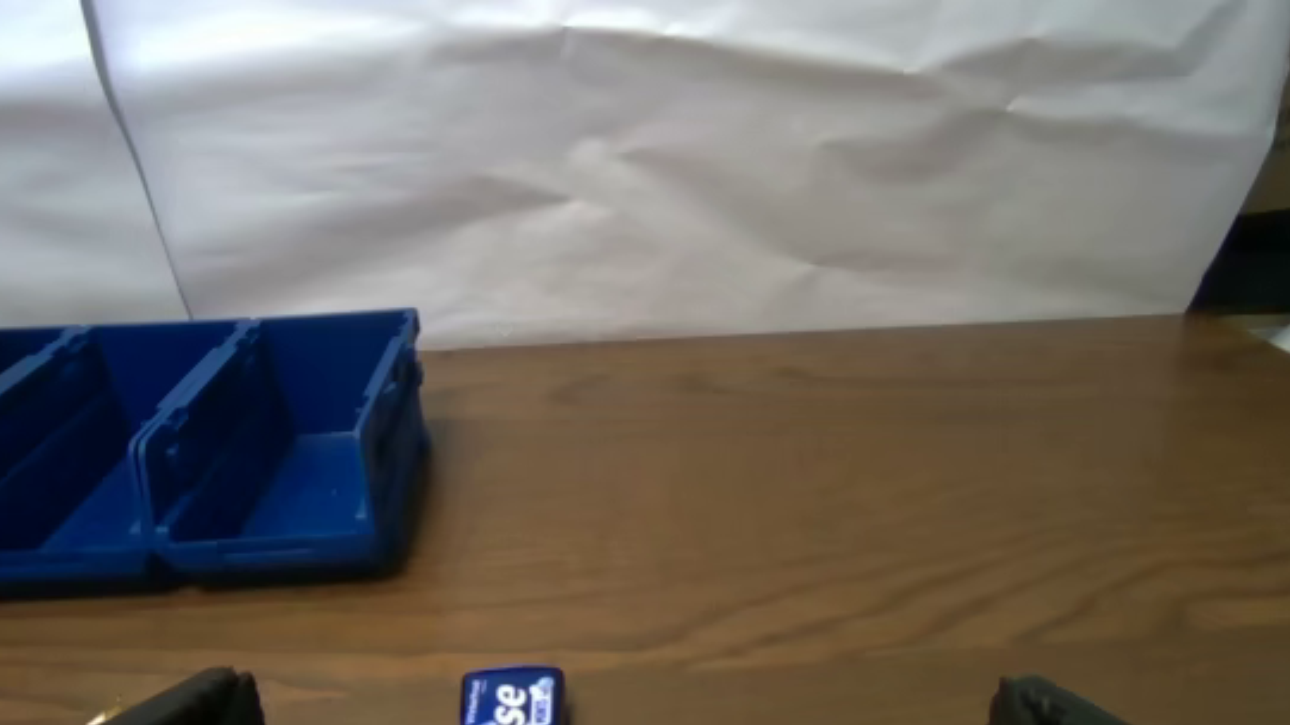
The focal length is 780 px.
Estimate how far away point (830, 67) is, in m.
0.53
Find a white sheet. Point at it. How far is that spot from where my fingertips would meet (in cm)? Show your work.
Where the fingertips would meet: pixel (635, 676), depth: about 9.9 cm
White sheet: pixel (685, 165), depth: about 55.5 cm
Forward = object depth - fingertip depth = 55.5 - 9.9 = 45.6 cm
Right of the fingertips: about 3.7 cm
Down from the fingertips: about -22.4 cm
Total distance = sqrt(forward^2 + right^2 + down^2) = sqrt(45.6^2 + 3.7^2 + (-22.4)^2) = 50.9 cm
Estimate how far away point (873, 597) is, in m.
0.36
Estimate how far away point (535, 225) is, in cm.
56.9
